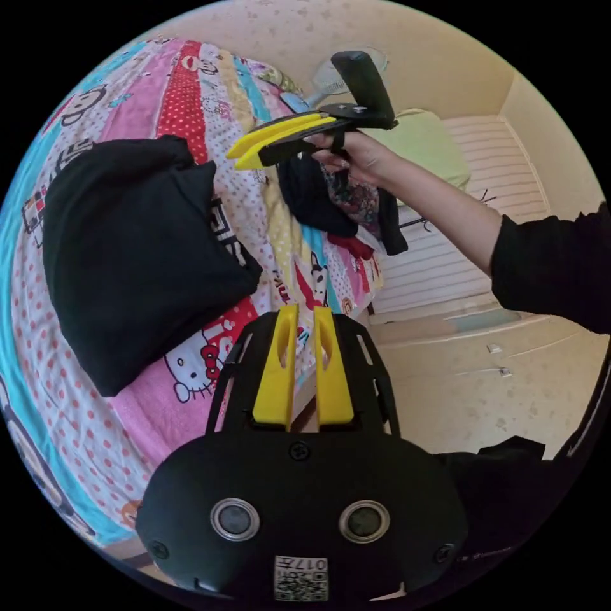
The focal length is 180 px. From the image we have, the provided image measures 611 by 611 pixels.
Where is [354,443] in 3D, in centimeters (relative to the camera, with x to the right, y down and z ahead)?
(1.5, 4.2, 4.8)

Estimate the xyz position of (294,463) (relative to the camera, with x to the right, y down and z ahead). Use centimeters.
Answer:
(-0.4, 4.5, 4.3)

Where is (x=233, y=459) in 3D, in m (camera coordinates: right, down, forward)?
(-0.023, 0.045, 0.041)

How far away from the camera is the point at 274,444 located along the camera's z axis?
0.155 ft

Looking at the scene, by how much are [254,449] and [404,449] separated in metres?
0.049

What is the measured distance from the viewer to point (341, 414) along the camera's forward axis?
63 mm

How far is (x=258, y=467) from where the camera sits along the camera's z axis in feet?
0.133

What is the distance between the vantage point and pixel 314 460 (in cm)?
4.3

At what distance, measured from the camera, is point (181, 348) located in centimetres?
16.2

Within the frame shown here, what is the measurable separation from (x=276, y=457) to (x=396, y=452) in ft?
0.126

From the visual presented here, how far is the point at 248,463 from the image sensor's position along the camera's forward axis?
4.1 centimetres

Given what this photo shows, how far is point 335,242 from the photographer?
1.682ft

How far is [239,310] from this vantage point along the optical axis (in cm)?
22.2

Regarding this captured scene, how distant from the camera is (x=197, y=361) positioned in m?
0.171
